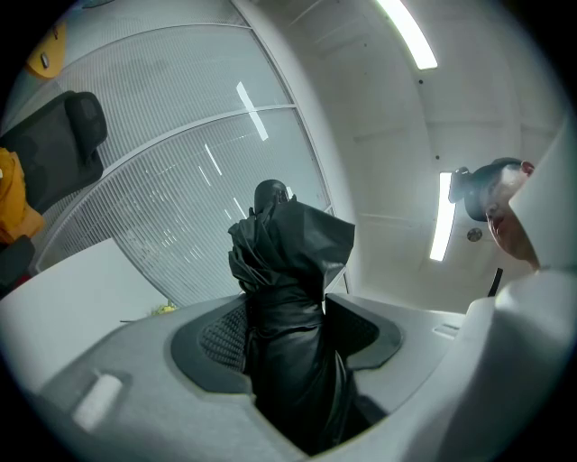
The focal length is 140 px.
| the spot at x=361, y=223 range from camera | 7 ft. |
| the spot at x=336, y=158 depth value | 5 ft. |
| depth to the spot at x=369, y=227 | 7 ft. |
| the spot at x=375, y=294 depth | 9 ft. |
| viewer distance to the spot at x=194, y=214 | 2 ft. |
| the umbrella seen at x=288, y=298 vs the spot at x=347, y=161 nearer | The umbrella seen at x=288, y=298. |
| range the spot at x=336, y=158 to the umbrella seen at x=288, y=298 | 6 ft. |
